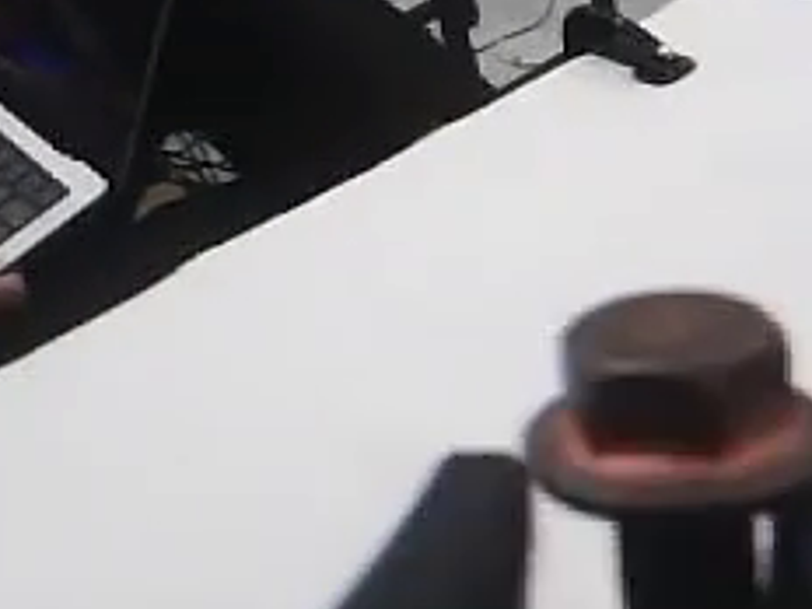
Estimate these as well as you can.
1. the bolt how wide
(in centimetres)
1.5 cm
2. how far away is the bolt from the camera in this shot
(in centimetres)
10.9 cm
